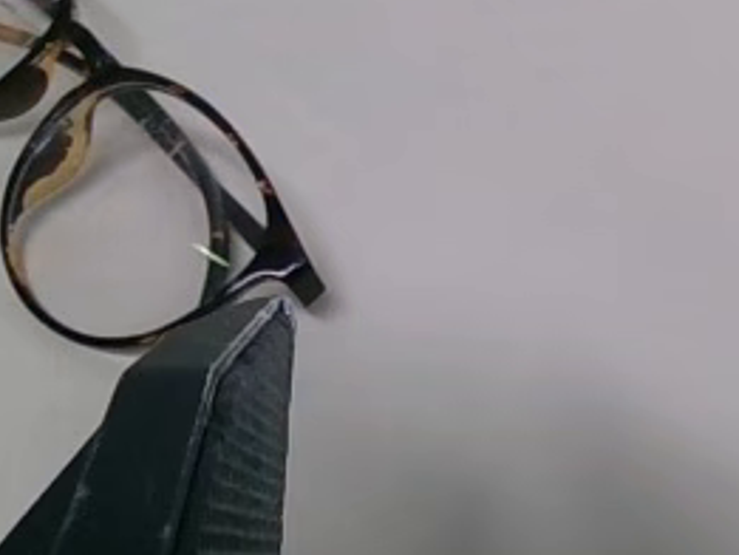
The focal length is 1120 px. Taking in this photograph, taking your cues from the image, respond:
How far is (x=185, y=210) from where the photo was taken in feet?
0.733

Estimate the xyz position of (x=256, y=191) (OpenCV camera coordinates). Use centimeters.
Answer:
(-2.3, -1.8, 22.9)

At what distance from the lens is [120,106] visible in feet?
0.796

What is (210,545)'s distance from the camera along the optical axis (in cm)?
7.1

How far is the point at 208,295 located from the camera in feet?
0.686

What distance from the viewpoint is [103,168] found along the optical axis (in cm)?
22.9

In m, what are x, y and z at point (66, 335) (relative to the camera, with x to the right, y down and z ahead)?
(-0.053, 0.010, 0.198)

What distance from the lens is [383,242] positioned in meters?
0.223

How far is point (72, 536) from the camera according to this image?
0.219ft

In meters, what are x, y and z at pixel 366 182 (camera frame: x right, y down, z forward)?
(0.000, -0.020, 0.234)

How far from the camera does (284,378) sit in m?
0.097

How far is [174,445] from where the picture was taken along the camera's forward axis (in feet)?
0.233
